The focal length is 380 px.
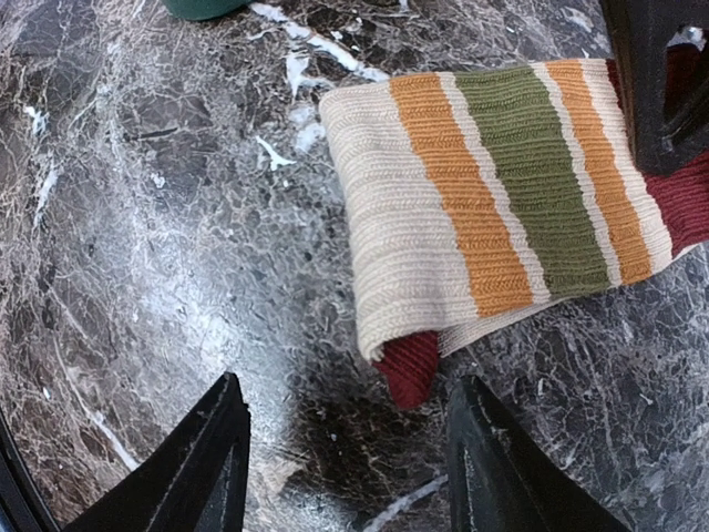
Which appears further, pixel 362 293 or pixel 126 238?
pixel 126 238

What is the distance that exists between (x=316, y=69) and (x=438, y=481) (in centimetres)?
15.2

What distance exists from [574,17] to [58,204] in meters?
0.24

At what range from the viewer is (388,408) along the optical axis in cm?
11.4

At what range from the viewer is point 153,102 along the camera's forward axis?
0.13 meters

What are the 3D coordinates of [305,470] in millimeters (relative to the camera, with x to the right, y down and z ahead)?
(-13, 67, 113)

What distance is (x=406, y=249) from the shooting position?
8.6cm

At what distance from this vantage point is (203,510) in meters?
0.06

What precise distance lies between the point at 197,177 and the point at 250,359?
6.6 centimetres

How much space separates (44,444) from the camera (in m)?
0.12

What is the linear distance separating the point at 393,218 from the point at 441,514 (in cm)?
10.0

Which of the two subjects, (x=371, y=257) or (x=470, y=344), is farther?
(x=470, y=344)

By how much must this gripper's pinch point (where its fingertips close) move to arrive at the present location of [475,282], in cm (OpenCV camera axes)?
(3.1, -2.6, 0.8)

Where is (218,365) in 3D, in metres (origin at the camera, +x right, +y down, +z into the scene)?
(-0.042, 0.033, 0.119)

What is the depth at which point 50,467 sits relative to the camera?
0.12m

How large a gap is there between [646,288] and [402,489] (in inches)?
4.49

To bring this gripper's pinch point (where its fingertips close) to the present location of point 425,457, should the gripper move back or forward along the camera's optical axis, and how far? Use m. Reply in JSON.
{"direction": "forward", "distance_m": 0.030}

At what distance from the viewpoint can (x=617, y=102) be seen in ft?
0.33

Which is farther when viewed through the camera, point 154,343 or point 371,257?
point 154,343

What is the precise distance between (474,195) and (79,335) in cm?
15.0

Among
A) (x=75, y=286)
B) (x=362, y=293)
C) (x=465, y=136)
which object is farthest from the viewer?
(x=75, y=286)

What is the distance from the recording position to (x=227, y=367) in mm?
119

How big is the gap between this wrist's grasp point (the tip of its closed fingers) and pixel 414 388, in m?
0.02

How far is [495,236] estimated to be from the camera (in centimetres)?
9.3

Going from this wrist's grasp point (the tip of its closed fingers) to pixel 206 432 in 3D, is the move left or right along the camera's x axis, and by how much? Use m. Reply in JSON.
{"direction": "left", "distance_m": 0.025}

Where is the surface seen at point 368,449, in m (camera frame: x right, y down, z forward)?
(0.008, 0.059, 0.113)

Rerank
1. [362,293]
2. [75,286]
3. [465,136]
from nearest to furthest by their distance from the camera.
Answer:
[362,293] < [465,136] < [75,286]
